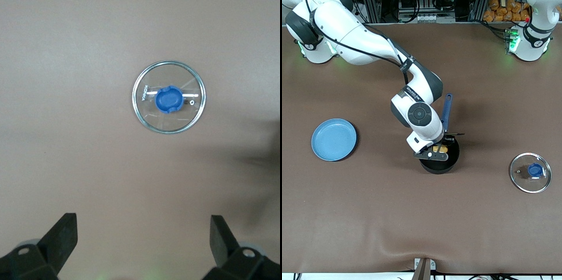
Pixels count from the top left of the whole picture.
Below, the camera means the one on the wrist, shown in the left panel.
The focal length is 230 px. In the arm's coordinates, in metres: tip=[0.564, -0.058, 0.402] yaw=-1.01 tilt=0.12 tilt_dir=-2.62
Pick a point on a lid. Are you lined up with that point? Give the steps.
Lid: at (168, 98)
Where the gripper would land: (154, 132)
Gap right in the image ≈ 0.033 m
Gap up in the image ≈ 0.085 m
Image right, in the arm's axes = (cos(yaw), sin(yaw)) = (cos(-1.01), sin(-1.01)) = (0.532, -0.847)
Image up, in the arm's axes = (-sin(yaw), cos(yaw)) = (0.847, 0.532)
Move = gap right × image right + gap up × image up = 0.033 × (0.532, -0.847) + 0.085 × (0.847, 0.532) = (0.090, 0.017) m
Target = tip + move = (0.564, -0.058) + (0.090, 0.017) = (0.654, -0.041) m
Distance to move = √(0.090² + 0.017²) = 0.092 m
Lined up (within 0.02 m)? 0.092 ≥ 0.02, so no
